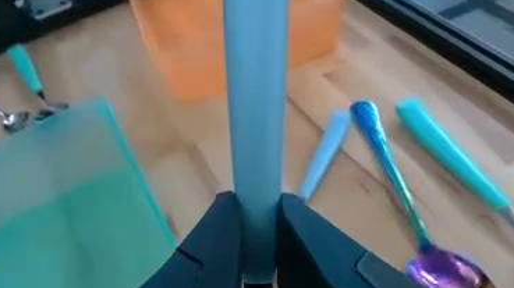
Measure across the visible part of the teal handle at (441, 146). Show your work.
True size ≈ 10.6 cm
Edge pixels: (400, 102), (499, 209)
Apparent size = √((499 - 400)² + (209 - 102)²) = 146 px
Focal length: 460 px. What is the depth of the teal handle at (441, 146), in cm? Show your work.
Distance = focal length · true size / apparent size = 460 · 10.6 / 146 = 33.4 cm
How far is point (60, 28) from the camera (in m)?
0.586
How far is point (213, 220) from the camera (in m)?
0.090
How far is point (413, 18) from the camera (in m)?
0.418
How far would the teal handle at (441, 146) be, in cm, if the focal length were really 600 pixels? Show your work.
Distance = focal length · true size / apparent size = 600 · 10.6 / 146 = 43.6 cm
